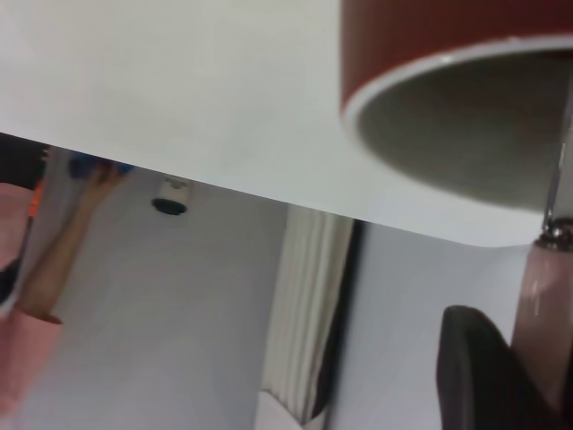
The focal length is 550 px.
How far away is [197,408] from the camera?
1.308 m

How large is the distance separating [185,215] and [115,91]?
100.1cm

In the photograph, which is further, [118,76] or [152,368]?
[152,368]

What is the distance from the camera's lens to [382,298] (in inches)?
36.93

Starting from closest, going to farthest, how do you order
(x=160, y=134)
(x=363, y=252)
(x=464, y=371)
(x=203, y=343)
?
(x=464, y=371)
(x=160, y=134)
(x=363, y=252)
(x=203, y=343)

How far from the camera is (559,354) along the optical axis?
0.314 feet

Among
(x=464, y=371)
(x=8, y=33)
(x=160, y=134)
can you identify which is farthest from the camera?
(x=160, y=134)

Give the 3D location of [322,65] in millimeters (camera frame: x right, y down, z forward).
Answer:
(14, -72, 256)

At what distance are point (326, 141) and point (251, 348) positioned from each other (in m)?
1.056

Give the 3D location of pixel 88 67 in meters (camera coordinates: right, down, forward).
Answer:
(-0.116, -0.088, 0.314)

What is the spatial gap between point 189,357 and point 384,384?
59.2 centimetres

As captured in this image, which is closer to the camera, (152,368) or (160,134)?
(160,134)

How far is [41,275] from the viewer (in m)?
1.253

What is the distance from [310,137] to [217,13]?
13.3 centimetres

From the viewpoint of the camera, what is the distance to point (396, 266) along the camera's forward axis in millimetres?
902

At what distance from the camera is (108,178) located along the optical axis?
4.237 feet

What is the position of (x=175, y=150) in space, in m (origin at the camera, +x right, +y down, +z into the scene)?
(-0.097, -0.058, 0.453)

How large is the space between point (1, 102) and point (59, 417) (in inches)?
40.81

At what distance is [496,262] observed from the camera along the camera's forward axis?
0.630 meters

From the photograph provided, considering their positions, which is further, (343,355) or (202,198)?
(202,198)

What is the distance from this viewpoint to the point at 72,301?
1.271 m

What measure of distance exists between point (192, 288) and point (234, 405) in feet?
0.979

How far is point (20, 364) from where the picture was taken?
123.3 centimetres
